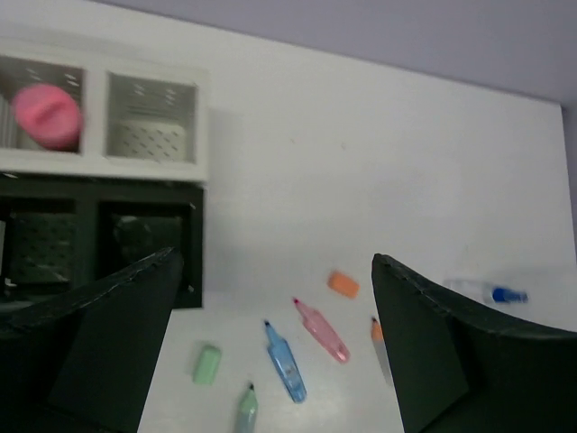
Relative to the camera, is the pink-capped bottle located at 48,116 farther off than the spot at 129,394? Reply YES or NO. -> YES.
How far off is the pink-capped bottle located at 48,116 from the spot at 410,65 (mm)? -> 528
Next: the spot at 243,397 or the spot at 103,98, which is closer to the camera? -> spot at 103,98
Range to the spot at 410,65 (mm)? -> 581
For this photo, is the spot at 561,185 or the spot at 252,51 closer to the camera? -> spot at 252,51
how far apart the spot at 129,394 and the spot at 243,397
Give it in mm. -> 372
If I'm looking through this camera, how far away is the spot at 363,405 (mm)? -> 497
